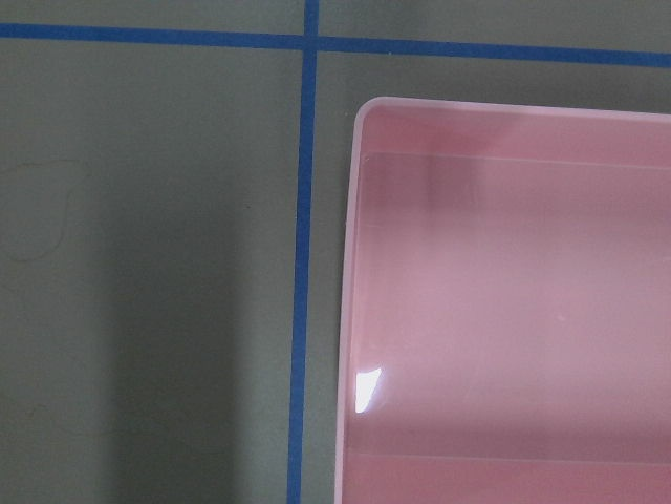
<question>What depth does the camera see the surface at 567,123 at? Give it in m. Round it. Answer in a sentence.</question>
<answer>In this image, the depth of the surface at 567,123 is roughly 0.26 metres.</answer>
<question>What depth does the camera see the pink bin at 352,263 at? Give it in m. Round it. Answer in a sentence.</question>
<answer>In this image, the depth of the pink bin at 352,263 is roughly 0.26 metres.</answer>
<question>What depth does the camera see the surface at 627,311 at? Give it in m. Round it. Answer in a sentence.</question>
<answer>In this image, the depth of the surface at 627,311 is roughly 0.36 metres.</answer>
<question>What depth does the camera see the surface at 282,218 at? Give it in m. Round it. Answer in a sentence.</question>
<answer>In this image, the depth of the surface at 282,218 is roughly 0.35 metres.</answer>
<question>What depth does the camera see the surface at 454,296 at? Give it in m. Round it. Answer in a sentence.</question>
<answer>In this image, the depth of the surface at 454,296 is roughly 0.35 metres.</answer>
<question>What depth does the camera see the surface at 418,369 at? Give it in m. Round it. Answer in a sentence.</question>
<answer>In this image, the depth of the surface at 418,369 is roughly 0.35 metres.</answer>
